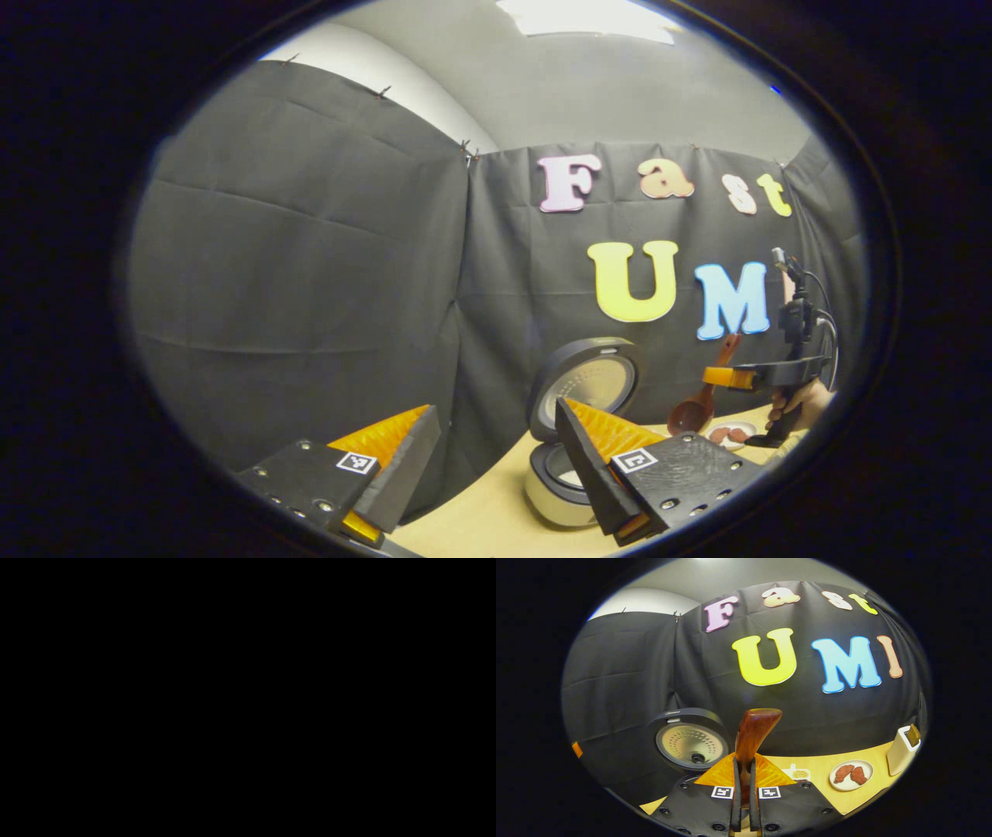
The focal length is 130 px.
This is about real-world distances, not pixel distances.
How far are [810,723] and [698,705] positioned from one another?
27.63 inches

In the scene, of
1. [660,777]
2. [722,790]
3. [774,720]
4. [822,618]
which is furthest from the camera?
[660,777]

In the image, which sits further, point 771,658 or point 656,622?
point 656,622

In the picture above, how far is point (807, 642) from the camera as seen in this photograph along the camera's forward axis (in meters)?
0.51

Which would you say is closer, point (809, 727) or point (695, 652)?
point (809, 727)

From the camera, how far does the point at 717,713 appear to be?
2.491ft

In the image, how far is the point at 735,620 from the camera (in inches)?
25.21

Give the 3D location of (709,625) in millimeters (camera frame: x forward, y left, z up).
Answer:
(716, 257, 607)

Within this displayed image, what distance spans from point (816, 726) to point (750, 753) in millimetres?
584

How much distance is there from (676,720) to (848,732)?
74.3 cm

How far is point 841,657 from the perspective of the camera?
17.40 inches

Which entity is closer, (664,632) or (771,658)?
(771,658)

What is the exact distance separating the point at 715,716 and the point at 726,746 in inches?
3.71

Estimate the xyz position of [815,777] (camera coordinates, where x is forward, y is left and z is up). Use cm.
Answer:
(34.9, -29.0, -36.3)

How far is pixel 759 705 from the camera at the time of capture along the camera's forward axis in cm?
65.9

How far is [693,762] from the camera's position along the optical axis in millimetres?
305

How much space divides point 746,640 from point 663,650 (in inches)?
29.68

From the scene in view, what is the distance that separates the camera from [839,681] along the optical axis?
0.47m

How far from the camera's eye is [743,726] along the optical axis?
0.10 metres

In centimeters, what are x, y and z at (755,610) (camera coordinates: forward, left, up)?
(58.4, -6.9, 63.7)

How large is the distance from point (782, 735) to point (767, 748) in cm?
13.5

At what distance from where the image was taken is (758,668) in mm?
623

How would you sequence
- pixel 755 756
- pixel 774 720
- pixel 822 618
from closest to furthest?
1. pixel 774 720
2. pixel 755 756
3. pixel 822 618
